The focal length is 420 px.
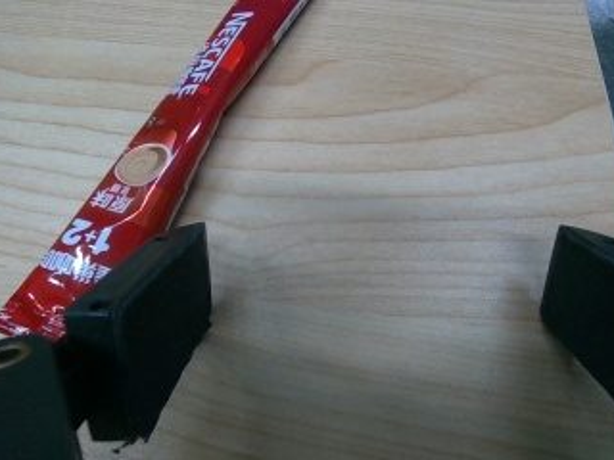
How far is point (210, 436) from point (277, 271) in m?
0.040

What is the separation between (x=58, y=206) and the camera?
0.399ft

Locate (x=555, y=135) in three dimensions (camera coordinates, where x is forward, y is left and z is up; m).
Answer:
(0.121, -0.076, 0.029)

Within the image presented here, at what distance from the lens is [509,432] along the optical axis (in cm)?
8.6

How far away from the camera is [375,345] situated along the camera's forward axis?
3.81 inches

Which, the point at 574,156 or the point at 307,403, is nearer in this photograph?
the point at 307,403

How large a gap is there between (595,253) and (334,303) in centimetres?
5.6

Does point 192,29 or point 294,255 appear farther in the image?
point 192,29

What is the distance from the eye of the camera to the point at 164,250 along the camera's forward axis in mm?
79

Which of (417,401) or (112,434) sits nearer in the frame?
(112,434)

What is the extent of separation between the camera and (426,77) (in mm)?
135

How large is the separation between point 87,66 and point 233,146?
6.5 centimetres

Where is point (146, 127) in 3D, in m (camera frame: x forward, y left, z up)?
(0.119, 0.044, 0.028)

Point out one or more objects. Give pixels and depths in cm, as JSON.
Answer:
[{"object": "sachet", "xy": [164, 160], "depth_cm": 11.1}]

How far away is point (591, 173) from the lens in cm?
11.4

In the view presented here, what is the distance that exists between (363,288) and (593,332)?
1.95 inches

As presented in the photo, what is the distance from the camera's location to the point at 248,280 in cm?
10.7

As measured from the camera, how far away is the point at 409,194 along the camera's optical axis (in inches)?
4.53
